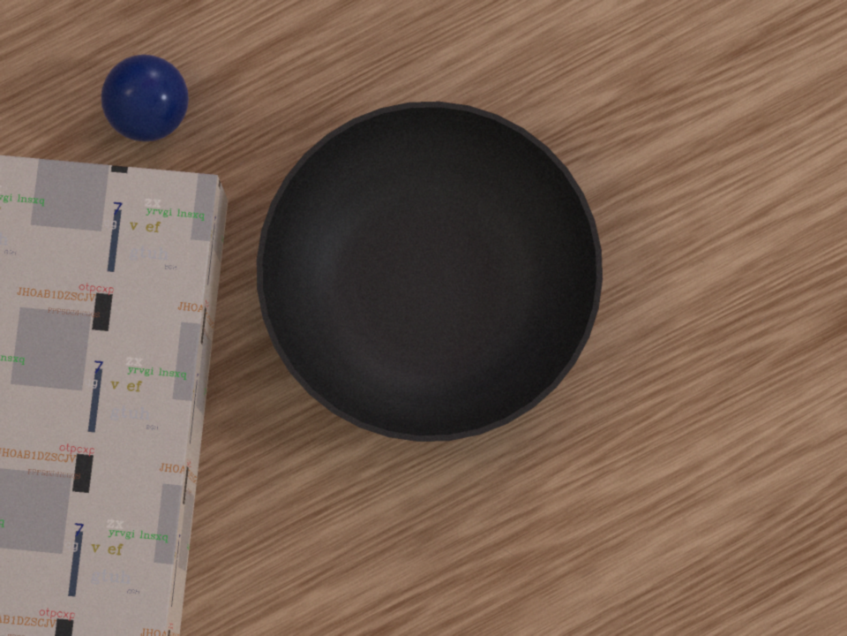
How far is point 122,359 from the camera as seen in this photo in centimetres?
109.8

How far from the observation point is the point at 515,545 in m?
1.139

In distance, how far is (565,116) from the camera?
117.6cm

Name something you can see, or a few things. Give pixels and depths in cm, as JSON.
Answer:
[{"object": "ball", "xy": [145, 98], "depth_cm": 113.5}]

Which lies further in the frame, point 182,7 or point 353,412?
point 182,7

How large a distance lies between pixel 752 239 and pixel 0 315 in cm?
37.9

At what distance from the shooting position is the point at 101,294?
3.620ft

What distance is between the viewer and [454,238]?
3.811 feet

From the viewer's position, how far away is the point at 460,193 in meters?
1.163

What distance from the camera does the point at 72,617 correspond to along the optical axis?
107.7 cm

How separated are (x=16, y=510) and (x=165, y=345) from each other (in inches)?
4.14

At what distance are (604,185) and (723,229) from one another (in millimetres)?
64

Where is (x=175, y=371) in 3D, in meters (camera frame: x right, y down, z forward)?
(-0.119, 0.026, 1.097)

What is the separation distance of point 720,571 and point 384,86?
300 mm

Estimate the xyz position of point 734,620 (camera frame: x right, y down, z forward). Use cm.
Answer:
(15.4, 15.0, 113.2)

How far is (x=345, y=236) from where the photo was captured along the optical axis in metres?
1.159
